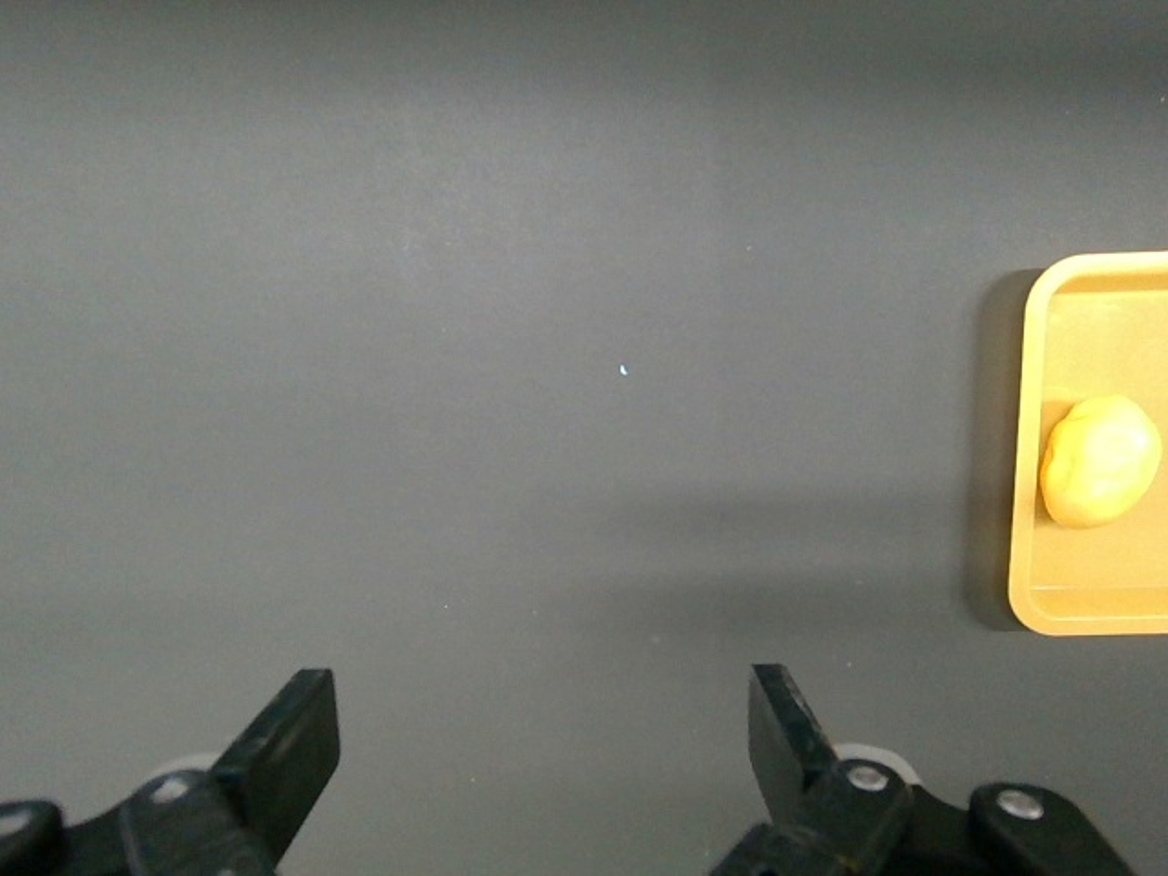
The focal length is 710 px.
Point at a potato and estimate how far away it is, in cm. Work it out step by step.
Position in the image: (1101, 462)
Edges: (1057, 424), (1136, 503)
Span in the image = sqrt((1136 - 1057)^2 + (503 - 424)^2) = 112 px
Physical span ≈ 6.8 cm
Depth = focal length * physical span / span in the image = 710 * 6.8 / 112 = 43.1 cm
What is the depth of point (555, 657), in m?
0.54
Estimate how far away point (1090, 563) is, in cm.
51.3
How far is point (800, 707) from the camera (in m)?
0.13
